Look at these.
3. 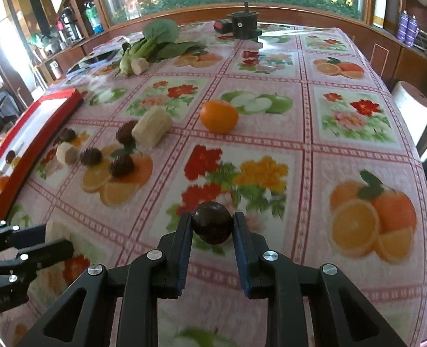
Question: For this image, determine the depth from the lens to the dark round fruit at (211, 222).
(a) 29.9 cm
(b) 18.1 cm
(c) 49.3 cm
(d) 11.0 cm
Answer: d

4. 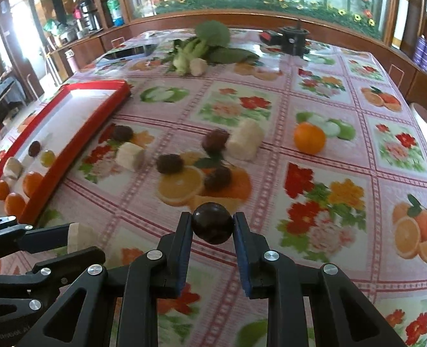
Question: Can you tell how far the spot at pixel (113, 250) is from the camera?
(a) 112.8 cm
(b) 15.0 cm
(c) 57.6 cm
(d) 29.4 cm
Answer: b

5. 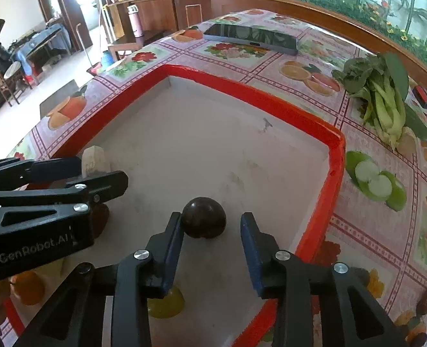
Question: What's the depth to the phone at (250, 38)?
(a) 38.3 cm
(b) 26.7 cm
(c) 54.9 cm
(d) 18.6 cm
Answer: b

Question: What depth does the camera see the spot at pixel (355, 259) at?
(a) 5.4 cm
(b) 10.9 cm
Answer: b

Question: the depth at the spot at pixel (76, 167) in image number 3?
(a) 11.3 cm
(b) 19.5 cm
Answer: b

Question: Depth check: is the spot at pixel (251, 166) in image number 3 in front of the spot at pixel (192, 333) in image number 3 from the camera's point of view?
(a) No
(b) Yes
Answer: a

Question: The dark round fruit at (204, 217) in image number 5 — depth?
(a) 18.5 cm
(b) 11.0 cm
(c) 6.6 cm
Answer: b

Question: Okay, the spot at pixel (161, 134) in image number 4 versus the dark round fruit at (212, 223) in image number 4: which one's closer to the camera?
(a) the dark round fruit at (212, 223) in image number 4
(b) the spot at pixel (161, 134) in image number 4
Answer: a

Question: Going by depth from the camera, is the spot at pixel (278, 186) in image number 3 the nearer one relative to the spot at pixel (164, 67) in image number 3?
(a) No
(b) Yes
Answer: b

